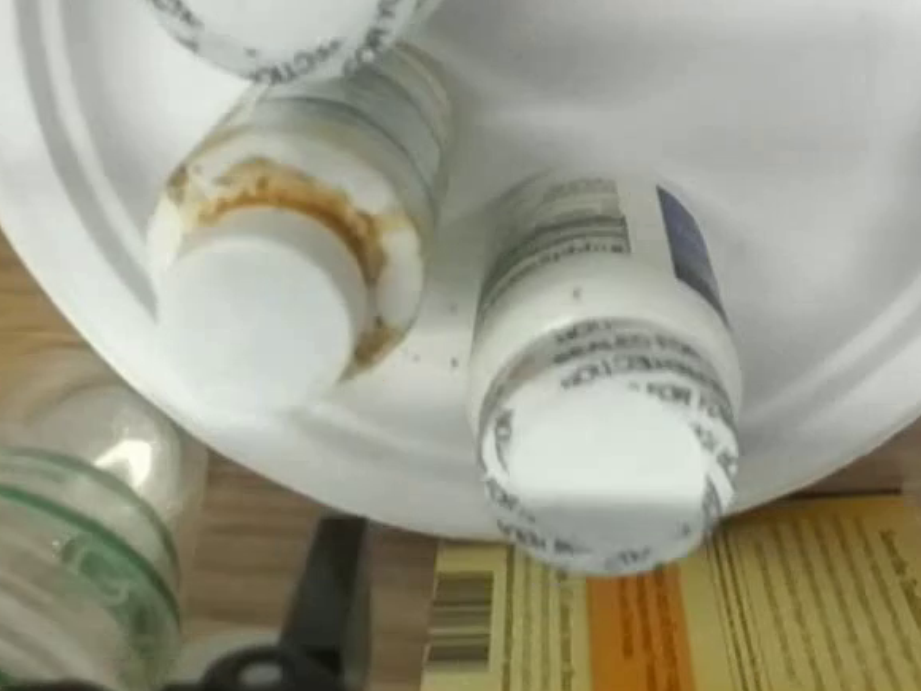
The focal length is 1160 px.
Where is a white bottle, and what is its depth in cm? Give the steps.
Position in the image: (604, 397)
Edge pixels: (470, 374), (740, 374)
Span in the image = 740 - 470 = 270 px
True span ≈ 4.3 cm
Depth = focal length · true span / span in the image = 1160 · 4.3 / 270 = 18.5 cm
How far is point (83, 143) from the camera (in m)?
0.230
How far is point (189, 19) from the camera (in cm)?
14.7
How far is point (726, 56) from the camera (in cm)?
22.6
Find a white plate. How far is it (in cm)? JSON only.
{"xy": [815, 13], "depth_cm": 22.0}
